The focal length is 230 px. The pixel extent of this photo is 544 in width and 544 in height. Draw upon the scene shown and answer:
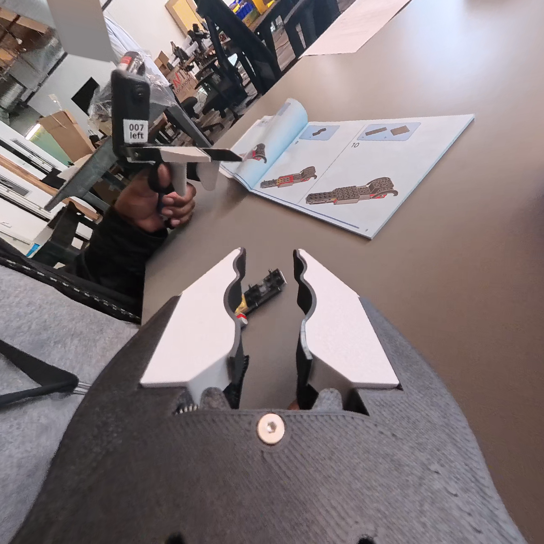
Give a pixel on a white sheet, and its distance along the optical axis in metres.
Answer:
(353, 26), 0.403 metres

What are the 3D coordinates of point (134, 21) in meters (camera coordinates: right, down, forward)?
(-2.635, -4.796, 4.363)

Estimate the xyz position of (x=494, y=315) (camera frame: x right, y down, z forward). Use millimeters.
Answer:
(112, 22, 115)

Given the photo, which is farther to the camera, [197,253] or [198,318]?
[197,253]

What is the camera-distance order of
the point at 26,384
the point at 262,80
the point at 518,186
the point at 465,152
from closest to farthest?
the point at 518,186, the point at 465,152, the point at 26,384, the point at 262,80

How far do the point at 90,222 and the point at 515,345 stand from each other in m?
2.56

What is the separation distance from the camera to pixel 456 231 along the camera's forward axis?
145mm

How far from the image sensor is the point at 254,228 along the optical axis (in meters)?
0.27

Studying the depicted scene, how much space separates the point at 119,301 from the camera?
1.142ft

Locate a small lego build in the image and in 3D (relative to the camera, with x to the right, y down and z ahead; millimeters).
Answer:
(263, 289), at (-7, 16, 197)

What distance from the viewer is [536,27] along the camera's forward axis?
18.7cm

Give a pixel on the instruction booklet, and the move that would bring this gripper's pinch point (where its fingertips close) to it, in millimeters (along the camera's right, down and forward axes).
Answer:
[368,165], offset (92, -86, 62)

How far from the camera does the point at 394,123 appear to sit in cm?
22.3

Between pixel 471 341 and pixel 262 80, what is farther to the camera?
pixel 262 80

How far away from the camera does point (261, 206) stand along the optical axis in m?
0.28

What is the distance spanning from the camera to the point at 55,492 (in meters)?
0.04

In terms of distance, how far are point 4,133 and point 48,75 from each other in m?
1.47

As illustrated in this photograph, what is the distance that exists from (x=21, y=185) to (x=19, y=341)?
242.23 inches

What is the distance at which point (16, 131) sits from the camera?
4600 mm

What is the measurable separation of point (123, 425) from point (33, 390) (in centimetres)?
21.0
